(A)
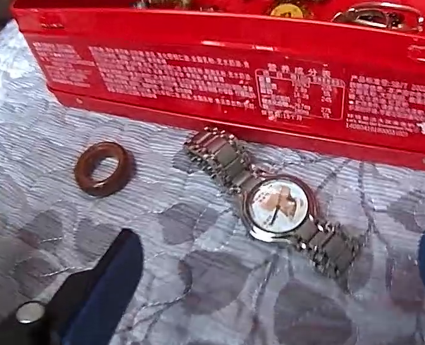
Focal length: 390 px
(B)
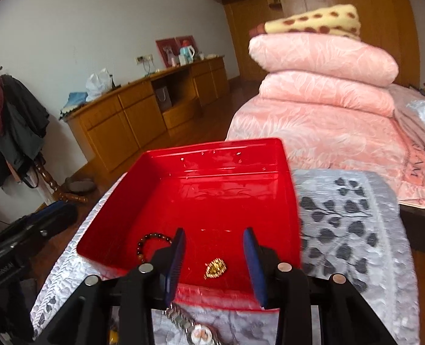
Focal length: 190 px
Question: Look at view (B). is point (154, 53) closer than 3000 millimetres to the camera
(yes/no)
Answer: yes

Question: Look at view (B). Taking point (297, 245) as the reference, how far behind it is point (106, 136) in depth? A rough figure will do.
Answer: ~1230 millimetres

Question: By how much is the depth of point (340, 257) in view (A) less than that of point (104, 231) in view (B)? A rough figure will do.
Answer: 88 millimetres

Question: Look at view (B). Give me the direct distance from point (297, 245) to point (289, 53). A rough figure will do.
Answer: ~755 millimetres

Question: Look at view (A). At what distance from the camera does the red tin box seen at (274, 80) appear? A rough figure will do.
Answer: ~143 millimetres

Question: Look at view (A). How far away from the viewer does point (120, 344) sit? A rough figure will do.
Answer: ~139 millimetres

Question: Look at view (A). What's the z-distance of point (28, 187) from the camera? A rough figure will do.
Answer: ~196 millimetres

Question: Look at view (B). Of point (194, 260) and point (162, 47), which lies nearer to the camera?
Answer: point (194, 260)

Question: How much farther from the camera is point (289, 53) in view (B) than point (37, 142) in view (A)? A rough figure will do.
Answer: 385 millimetres

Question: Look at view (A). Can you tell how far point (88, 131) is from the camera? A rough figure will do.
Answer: ~210 millimetres

